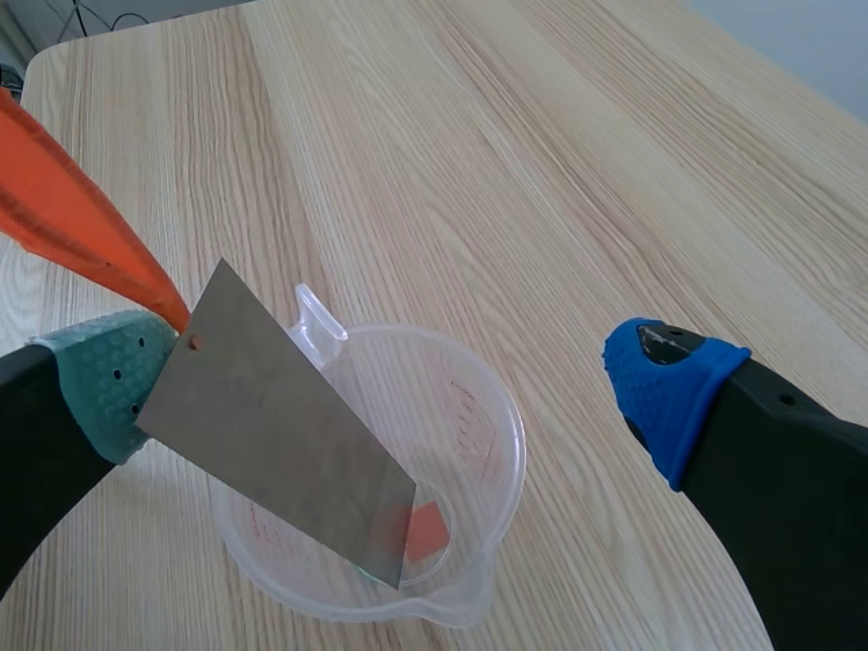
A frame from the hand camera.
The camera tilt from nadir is 35°.
